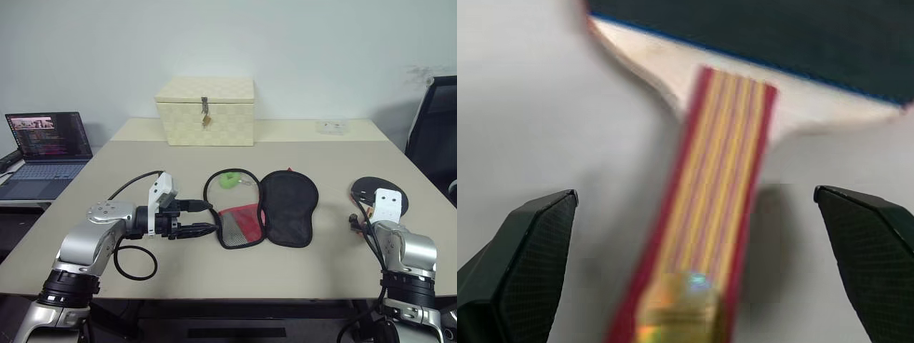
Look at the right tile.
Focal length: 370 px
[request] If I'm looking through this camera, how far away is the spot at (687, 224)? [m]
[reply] The depth is 0.099 m.
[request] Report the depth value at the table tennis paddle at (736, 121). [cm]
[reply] 12.1 cm.
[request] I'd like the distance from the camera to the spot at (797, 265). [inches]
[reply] I'd estimate 4.4 in.
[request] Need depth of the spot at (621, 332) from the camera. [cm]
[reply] Close to 8.4 cm.
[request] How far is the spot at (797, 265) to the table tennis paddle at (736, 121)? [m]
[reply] 0.048 m
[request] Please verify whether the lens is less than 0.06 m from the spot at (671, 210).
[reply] No
